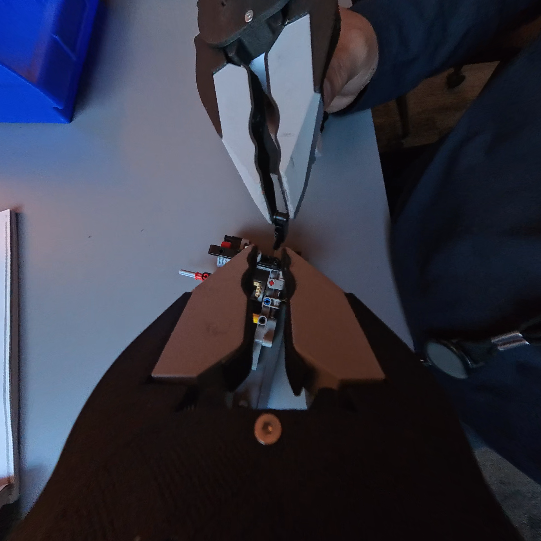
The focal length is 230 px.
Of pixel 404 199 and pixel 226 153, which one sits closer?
pixel 404 199

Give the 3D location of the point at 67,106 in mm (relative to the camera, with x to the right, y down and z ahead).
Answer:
(-228, -184, 255)

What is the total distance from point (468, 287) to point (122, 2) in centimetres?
50.3

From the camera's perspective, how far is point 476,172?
158 millimetres

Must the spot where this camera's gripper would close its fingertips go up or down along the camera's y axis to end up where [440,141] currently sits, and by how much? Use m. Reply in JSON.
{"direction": "up", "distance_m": 0.107}

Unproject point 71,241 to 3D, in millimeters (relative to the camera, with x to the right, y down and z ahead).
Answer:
(-208, -31, 237)

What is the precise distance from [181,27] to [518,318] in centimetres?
44.2

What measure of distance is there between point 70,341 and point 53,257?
0.09m

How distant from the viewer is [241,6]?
0.13 m

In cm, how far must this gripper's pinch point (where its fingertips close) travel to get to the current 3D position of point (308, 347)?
9.0

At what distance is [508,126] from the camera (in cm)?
14.6

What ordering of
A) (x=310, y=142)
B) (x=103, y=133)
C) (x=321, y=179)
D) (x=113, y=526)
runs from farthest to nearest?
(x=103, y=133), (x=321, y=179), (x=310, y=142), (x=113, y=526)

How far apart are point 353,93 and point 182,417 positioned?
10.07 inches

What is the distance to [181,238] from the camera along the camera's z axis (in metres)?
0.23

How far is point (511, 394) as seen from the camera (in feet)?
0.47

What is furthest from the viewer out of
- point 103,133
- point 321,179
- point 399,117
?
point 399,117

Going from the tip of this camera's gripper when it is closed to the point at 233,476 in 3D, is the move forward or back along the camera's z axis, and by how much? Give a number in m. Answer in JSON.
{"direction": "back", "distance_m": 0.109}

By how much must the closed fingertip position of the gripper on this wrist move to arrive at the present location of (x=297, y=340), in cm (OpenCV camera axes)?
(0.9, 3.8, -7.8)

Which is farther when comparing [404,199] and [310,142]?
[404,199]

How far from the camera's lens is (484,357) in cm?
14.6

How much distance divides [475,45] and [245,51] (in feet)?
0.79

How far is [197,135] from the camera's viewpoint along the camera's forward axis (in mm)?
253

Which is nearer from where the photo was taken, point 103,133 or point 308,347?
point 308,347

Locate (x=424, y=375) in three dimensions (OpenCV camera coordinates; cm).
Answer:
(4.4, 3.0, 6.4)

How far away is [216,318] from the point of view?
83 millimetres

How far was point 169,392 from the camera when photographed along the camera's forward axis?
6.0 centimetres

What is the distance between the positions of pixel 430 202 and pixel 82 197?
34.1 centimetres
